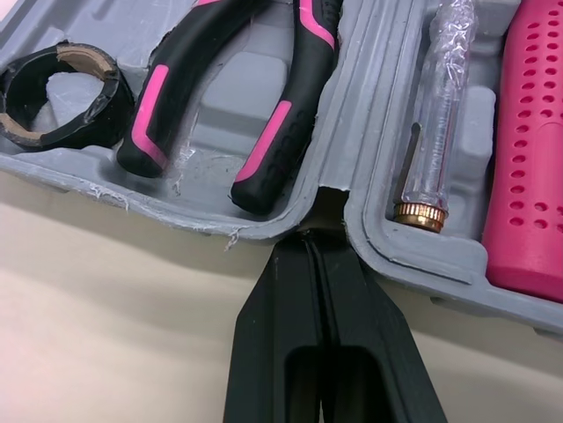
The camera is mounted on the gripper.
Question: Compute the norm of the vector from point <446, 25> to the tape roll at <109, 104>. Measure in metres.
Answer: 0.107 metres

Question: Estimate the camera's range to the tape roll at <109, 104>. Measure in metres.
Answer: 0.108 metres

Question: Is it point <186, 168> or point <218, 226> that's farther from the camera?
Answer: Point <186, 168>

